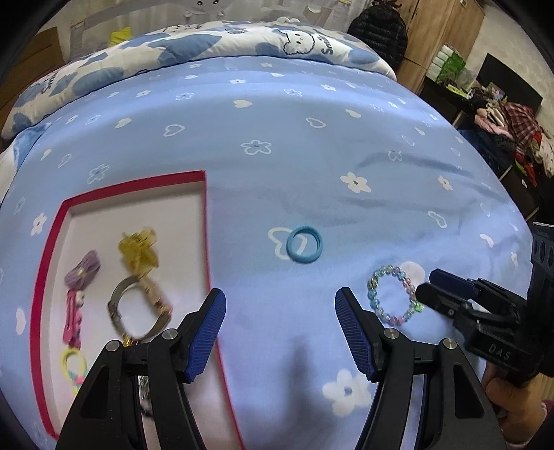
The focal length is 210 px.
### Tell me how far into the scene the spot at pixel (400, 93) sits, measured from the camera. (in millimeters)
658 mm

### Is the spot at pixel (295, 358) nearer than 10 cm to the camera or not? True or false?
false

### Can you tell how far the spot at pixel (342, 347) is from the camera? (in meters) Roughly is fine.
0.15 m

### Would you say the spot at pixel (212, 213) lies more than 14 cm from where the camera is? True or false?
true

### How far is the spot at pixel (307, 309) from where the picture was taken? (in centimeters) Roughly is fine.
17 cm

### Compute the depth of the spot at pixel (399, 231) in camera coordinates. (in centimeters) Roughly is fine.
24 cm

